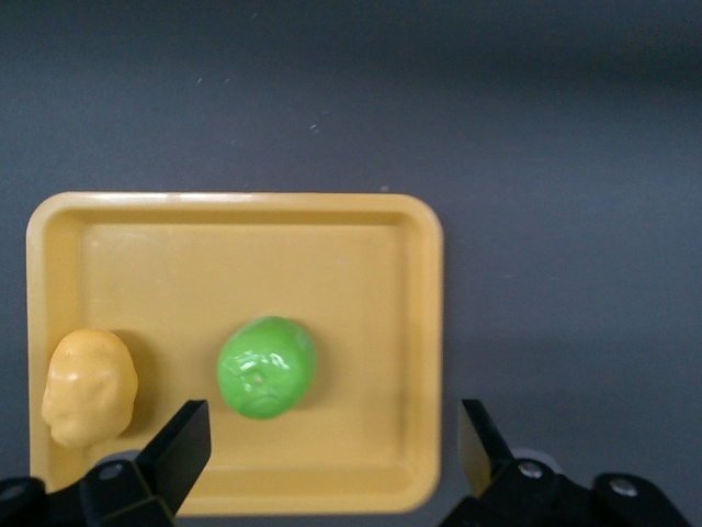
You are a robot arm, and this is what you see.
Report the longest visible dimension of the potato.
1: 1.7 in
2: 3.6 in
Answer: 2: 3.6 in
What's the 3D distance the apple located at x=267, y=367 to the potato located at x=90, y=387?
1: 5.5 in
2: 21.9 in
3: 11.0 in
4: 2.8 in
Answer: 1: 5.5 in
